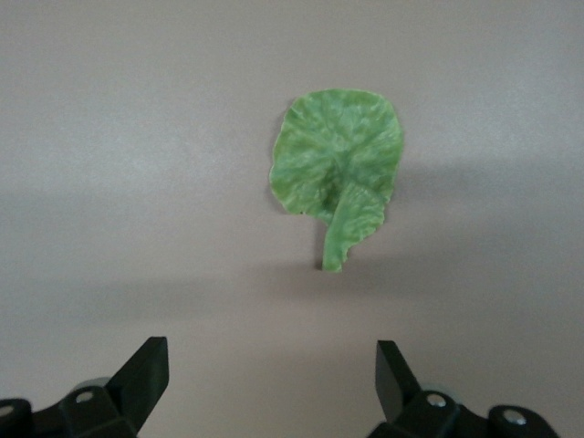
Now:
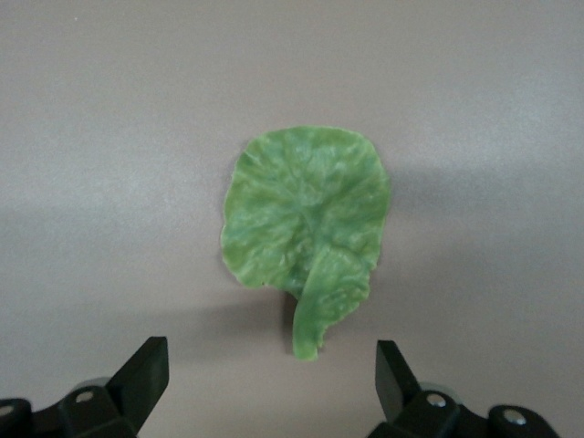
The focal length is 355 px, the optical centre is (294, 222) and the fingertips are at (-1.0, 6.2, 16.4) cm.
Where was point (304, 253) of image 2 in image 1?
[334, 189]
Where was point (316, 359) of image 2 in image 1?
[340, 271]
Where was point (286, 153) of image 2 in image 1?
[324, 110]
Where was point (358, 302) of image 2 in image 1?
[374, 227]
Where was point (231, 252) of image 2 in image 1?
[277, 186]
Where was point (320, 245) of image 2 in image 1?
[347, 182]
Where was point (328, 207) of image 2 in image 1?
[354, 153]
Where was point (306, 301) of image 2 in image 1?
[335, 225]
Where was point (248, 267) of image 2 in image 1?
[291, 198]
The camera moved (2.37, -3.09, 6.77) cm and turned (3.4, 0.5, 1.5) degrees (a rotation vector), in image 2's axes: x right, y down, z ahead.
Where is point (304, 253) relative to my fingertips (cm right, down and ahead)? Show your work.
In image 1: (334, 189)
Lens distortion: small
Without the rotation = (334, 189) rotated by (-3.4, -0.5, -1.5) degrees = (330, 209)
Disparity in y = 209 − 253 = -44 px
Pixels from centre = 209 − 222 = -13 px
Depth = (focal length × move down − pixels from centre × move ahead) / disparity = (355 × (-3.09) − (-13) × 6.77) / (-44) = (-1096.95 − (-88.01)) / (-44) = -1008.94 / (-44) = 22.9 cm
Right of the camera = (x − centre x) × depth / focal length = (304 − 294) × 22.9 / 355 = 0.6 cm
Down from the camera = (y − centre y) × depth / focal length = (253 − 222) × 22.9 / 355 = 2.0 cm
Offset = (right, down, depth) − fingertips = (0.6, 2.0, 22.9) − (-1.0, 6.2, 16.4) = (1.6, -4.2, 6.5) cm
Would the fingertips close on that exact spot? no
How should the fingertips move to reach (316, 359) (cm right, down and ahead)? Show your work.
In image 1: (340, 271)
Lens distortion: small
Without the rotation = (340, 271) rotated by (-3.4, -0.5, -1.5) degrees = (339, 291)
Disparity in y = 291 − 359 = -68 px
Pixels from centre = 291 − 222 = 69 px
Depth = (focal length × move down − pixels from centre × move ahead) / disparity = (355 × (-3.09) − 69 × 6.77) / (-68) = (-1096.95 − 467.13) / (-68) = -1564.08 / (-68) = 23.0 cm
Right of the camera = (x − centre x) × depth / focal length = (316 − 294) × 23.0 / 355 = 1.4 cm
Down from the camera = (y − centre y) × depth / focal length = (359 − 222) × 23.0 / 355 = 8.9 cm
Offset = (right, down, depth) − fingertips = (1.4, 8.9, 23.0) − (-1.0, 6.2, 16.4) = (2.4, 2.7, 6.6) cm
Would the fingertips close on that exact spot? no
